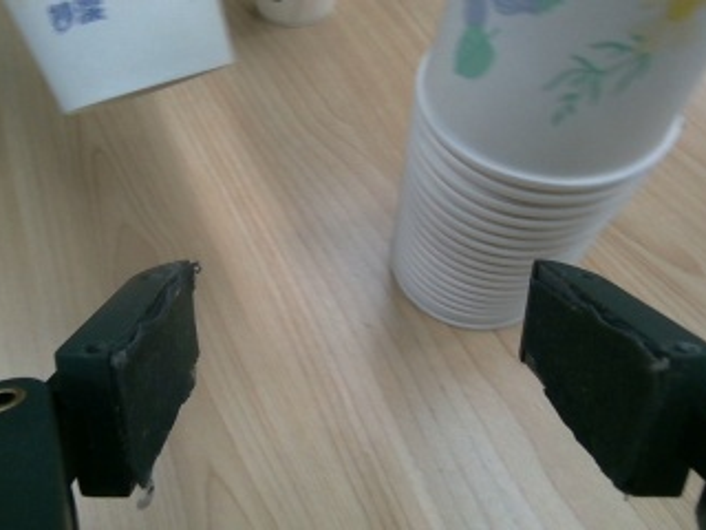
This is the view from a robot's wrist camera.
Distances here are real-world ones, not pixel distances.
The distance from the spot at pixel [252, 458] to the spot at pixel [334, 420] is 0.03 metres.
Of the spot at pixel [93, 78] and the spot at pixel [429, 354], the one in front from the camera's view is the spot at pixel [93, 78].
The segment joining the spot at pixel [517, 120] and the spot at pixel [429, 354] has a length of 0.11 metres.
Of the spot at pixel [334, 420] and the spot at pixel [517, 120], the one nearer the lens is the spot at pixel [517, 120].
